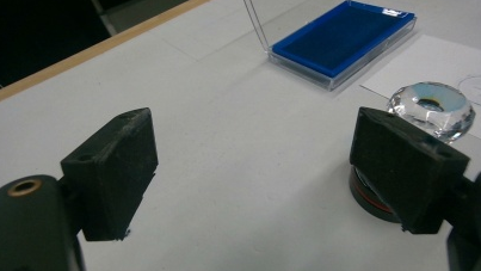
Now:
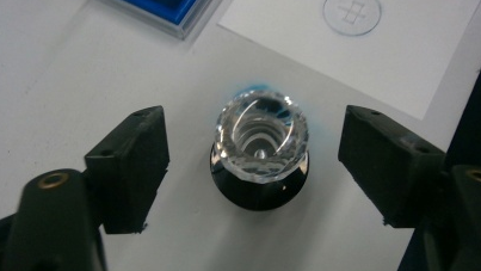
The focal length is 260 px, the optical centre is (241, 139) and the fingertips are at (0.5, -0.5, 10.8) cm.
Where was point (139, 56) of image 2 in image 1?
[293, 96]
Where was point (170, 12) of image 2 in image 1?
[328, 69]
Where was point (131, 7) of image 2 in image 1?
[298, 66]
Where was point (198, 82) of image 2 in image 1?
[339, 118]
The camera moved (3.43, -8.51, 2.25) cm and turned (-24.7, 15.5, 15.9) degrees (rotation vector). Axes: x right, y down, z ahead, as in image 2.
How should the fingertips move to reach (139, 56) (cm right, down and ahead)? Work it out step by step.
Same point in image 1: (293, 96)
Lens distortion: small
With the camera's turn undone = (293, 96) rotated by (24.7, -15.5, -15.9) degrees = (191, -40)
Disparity in y = -40 - 56 = -96 px
Pixels from centre = -40 - 139 = -179 px
Depth = (focal length * move down - pixels from centre * move ahead) / disparity = (260 * (-8.51) - (-179) * 2.25) / (-96) = (-2212.6 - (-402.75)) / (-96) = -1809.85 / (-96) = 18.9 cm
Right of the camera = (x - centre x) * depth / focal length = (139 - 241) * 18.9 / 260 = -7.4 cm
Down from the camera = (y - centre y) * depth / focal length = (56 - 139) * 18.9 / 260 = -6.0 cm
From the fingertips = (right, down, depth) - fingertips = (-7.4, -6.0, 18.9) - (0.5, -0.5, 10.8) = (-7.9, -5.5, 8.1) cm
Would the fingertips close on that exact spot? no
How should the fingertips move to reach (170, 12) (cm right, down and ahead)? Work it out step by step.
Same point in image 1: (328, 69)
Lens distortion: small
With the camera's turn undone = (328, 69) rotated by (24.7, -15.5, -15.9) degrees = (222, -87)
Disparity in y = -87 - 12 = -99 px
Pixels from centre = -87 - 139 = -226 px
Depth = (focal length * move down - pixels from centre * move ahead) / disparity = (260 * (-8.51) - (-226) * 2.25) / (-99) = (-2212.6 - (-508.5)) / (-99) = -1704.1 / (-99) = 17.2 cm
Right of the camera = (x - centre x) * depth / focal length = (170 - 241) * 17.2 / 260 = -4.7 cm
Down from the camera = (y - centre y) * depth / focal length = (12 - 139) * 17.2 / 260 = -8.4 cm
From the fingertips = (right, down, depth) - fingertips = (-4.7, -8.4, 17.2) - (0.5, -0.5, 10.8) = (-5.2, -7.9, 6.4) cm
Would the fingertips close on that exact spot? no
